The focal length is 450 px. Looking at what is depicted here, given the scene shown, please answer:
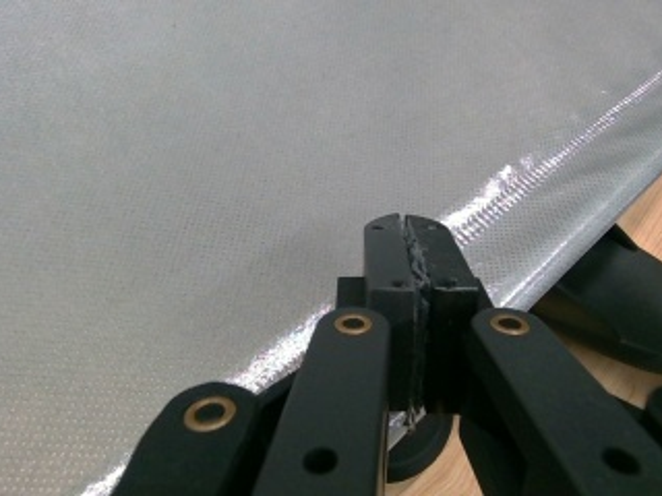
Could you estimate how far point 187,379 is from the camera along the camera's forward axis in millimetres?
154

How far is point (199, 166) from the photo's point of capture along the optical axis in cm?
19.8

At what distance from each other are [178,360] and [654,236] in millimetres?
399

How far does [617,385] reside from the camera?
0.30 m

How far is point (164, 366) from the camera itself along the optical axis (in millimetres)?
157

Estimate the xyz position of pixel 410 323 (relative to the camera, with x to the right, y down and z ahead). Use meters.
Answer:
(0.015, 0.014, 0.084)

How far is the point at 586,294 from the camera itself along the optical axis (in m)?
0.30

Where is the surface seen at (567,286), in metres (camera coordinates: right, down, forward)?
(0.164, 0.027, 0.300)

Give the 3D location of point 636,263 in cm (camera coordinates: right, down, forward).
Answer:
(22.1, 1.1, 31.1)

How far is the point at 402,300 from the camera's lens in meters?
0.08

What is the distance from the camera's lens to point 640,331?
0.29 meters

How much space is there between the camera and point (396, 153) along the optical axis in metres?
0.21

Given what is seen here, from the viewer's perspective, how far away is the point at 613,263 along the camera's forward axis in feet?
1.01

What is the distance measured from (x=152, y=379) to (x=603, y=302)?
0.29 metres
